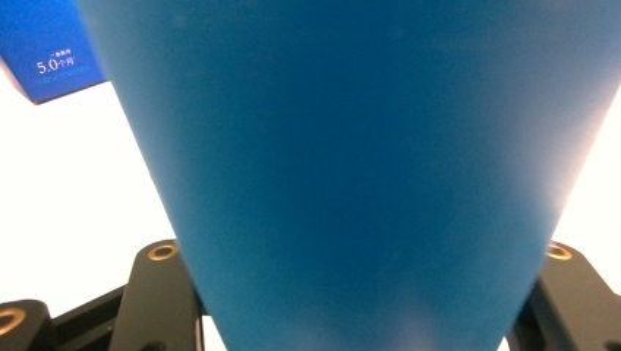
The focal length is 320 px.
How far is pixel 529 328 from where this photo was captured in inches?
2.71

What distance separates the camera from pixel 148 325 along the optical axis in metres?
0.061

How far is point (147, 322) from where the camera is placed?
0.202 ft

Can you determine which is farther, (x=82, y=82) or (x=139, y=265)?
(x=82, y=82)

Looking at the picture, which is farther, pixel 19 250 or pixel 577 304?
pixel 19 250

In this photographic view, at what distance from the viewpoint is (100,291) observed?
0.460 feet

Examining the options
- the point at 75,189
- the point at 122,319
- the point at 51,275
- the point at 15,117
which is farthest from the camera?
the point at 15,117

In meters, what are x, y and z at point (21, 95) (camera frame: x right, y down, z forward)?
(-0.317, -0.087, 0.347)

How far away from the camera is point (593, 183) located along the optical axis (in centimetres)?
16.9

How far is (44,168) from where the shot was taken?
224 millimetres

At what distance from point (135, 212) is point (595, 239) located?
0.229 meters

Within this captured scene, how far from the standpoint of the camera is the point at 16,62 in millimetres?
295

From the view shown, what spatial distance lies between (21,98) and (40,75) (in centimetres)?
6.0

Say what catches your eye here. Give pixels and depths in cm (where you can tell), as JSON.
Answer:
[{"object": "blue cardboard box", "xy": [44, 56], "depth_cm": 30.7}, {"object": "bottle", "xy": [366, 168]}]

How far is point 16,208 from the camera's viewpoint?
0.628 ft

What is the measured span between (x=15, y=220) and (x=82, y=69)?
0.215 metres

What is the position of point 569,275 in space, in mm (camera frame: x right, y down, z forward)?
(57, 22, 70)

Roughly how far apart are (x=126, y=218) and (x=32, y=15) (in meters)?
0.255
